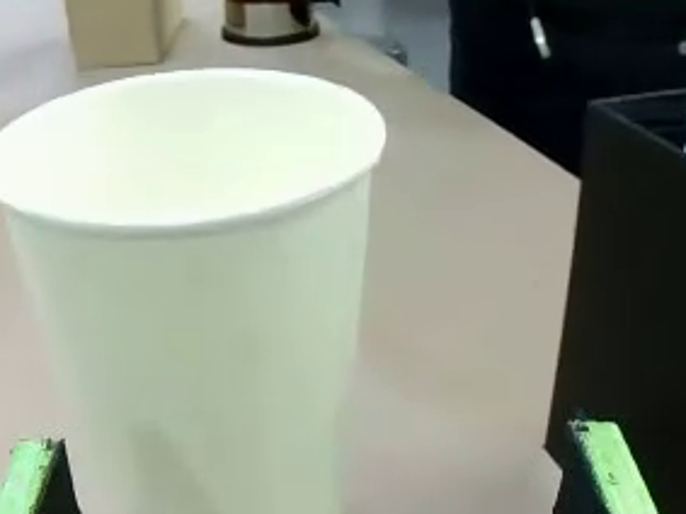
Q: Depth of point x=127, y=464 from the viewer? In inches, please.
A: Looks like 7.5 in.
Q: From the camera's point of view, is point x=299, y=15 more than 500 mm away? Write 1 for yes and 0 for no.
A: 1
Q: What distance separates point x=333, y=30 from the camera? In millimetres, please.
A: About 874 mm from the camera.
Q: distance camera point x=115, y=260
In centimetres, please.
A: Estimated at 15.6 cm.
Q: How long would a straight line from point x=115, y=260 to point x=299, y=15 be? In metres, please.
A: 0.724 m or so.
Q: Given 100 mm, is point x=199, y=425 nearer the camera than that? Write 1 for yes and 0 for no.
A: 0
